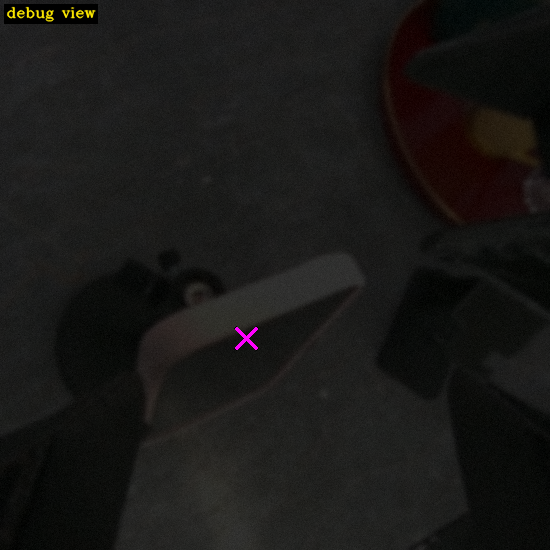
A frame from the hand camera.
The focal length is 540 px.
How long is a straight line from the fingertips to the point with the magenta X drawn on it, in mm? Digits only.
27
